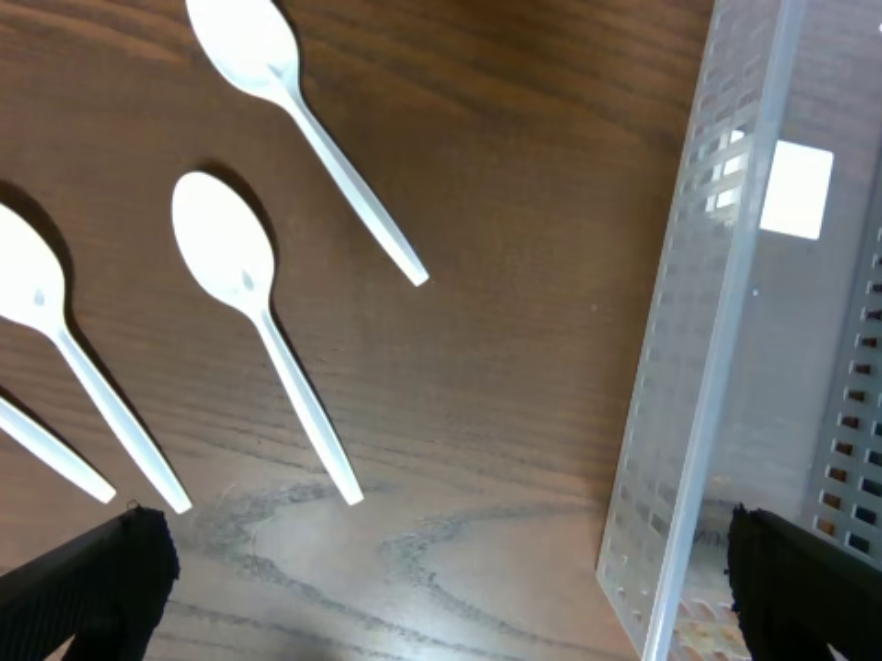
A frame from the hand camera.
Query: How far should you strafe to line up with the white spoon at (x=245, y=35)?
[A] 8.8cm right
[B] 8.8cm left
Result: [B]
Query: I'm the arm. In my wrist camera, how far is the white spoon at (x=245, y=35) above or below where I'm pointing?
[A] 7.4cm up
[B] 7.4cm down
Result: [A]
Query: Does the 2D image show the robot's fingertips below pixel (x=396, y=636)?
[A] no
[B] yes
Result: [A]
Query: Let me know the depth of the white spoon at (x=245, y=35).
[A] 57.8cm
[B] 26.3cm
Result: [B]
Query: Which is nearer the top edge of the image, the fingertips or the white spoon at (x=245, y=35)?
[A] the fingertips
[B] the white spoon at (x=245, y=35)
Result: [B]
